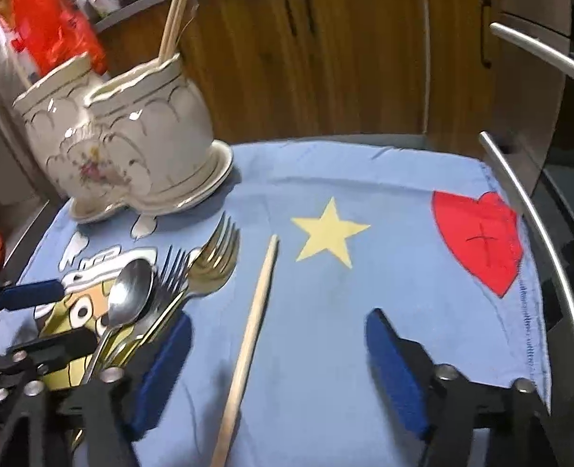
In the real scene, the yellow star seen at (327, 232) and the red heart seen at (479, 239) are separated by 4.1in, point to point.
In the real scene, the spot at pixel (394, 45) and the single chopstick seen at (249, 344) are separated by 39.2in, point to point.
In the real scene, the spot at pixel (302, 329) and the spot at pixel (511, 235) are separated by 6.0in, point to point.
In the real scene, the spot at pixel (466, 197) and the spot at pixel (271, 424) are separated by 7.6in, point to point.
In the real scene, the spot at pixel (331, 192) and the spot at pixel (84, 41) are separated by 39.6in, point to point.
From the lens, the red heart seen at (479, 239) is about 6.3in away.
Of the yellow star seen at (327, 232) and the single chopstick seen at (249, 344), the more distant from the viewpoint is the yellow star.
Comparing the spot at pixel (466, 197) and the spot at pixel (511, 235), the more distant object is the spot at pixel (466, 197).
